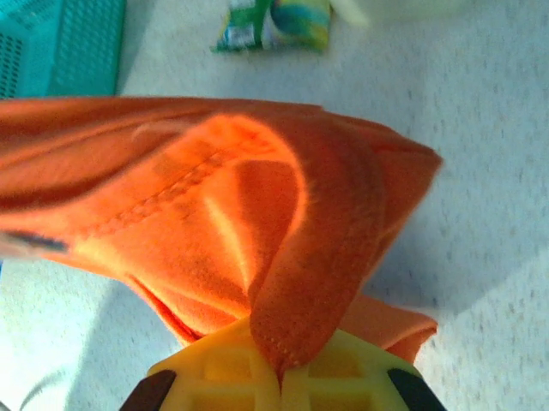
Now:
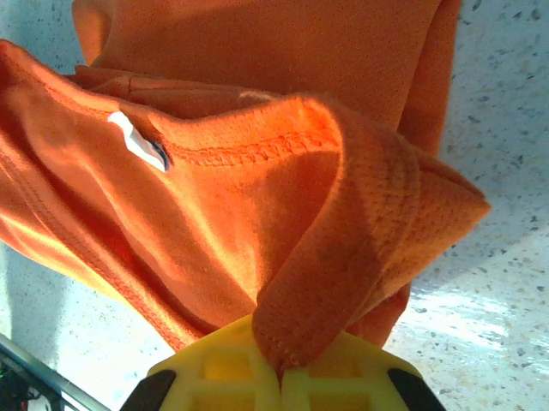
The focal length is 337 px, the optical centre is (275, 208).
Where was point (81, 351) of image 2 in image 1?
out of view
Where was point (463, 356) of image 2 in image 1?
out of view
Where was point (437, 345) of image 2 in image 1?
out of view
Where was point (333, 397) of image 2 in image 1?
on the gripper
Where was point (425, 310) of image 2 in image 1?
out of view
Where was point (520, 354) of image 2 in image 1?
out of view
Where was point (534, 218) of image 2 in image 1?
out of view
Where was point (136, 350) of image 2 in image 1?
out of view
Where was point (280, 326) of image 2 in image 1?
on the gripper
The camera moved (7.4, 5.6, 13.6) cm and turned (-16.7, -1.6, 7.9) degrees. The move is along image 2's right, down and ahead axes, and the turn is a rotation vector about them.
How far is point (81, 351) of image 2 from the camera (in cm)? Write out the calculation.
In image 1: out of view, so can't triangulate
Estimated depth ≈ 32.9 cm
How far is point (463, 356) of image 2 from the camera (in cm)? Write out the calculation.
In image 1: out of view, so can't triangulate
Estimated depth ≈ 14.1 cm
